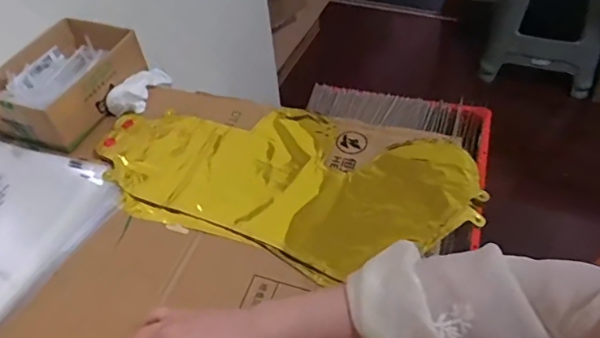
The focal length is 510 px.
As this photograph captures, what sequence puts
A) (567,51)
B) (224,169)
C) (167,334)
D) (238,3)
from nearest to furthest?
(167,334) → (224,169) → (238,3) → (567,51)

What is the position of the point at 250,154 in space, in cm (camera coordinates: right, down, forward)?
(-6.0, -1.7, 61.3)

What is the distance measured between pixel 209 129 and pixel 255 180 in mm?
113

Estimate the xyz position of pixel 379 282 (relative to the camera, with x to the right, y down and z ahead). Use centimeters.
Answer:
(6.3, 9.0, 40.5)

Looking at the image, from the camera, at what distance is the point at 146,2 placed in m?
1.34

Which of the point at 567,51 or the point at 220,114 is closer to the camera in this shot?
the point at 220,114

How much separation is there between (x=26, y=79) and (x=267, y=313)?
1.632 ft

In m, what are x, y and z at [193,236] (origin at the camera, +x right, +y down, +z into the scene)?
(-0.115, 0.072, 0.551)

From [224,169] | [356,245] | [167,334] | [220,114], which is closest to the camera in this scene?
[167,334]

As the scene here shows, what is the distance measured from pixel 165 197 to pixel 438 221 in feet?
1.00

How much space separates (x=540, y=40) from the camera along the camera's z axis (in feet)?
6.13

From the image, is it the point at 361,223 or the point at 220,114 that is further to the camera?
the point at 220,114

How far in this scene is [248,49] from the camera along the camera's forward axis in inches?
58.59

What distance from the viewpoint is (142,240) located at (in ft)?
1.81

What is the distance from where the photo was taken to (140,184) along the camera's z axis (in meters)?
0.59

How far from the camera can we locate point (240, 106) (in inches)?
26.51

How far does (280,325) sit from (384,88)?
208.2cm

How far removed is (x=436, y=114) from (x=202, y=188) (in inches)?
24.05

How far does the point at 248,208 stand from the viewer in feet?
1.84

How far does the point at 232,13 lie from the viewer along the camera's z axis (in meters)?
1.41

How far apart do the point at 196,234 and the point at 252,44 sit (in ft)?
3.37

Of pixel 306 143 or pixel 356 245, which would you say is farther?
pixel 306 143

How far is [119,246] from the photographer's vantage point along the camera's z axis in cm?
55.1
